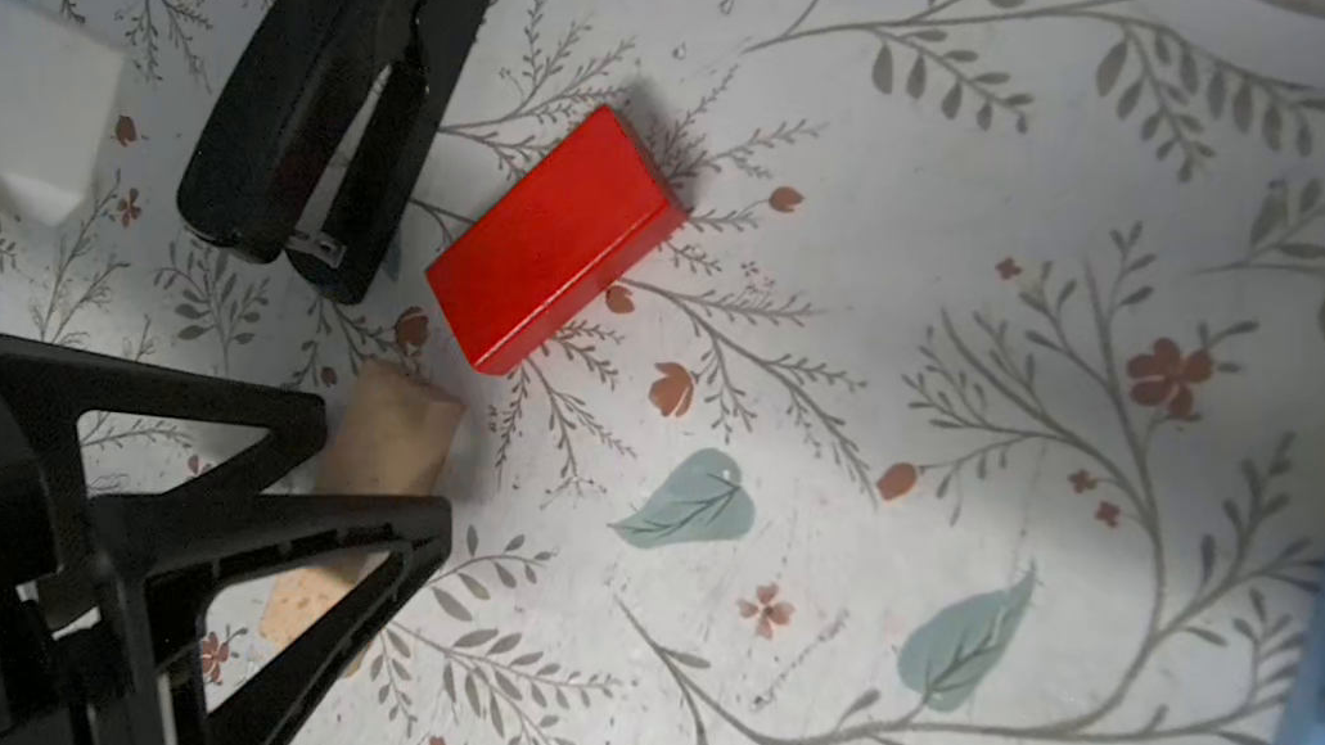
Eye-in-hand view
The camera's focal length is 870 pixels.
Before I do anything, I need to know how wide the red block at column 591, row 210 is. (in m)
0.032 m
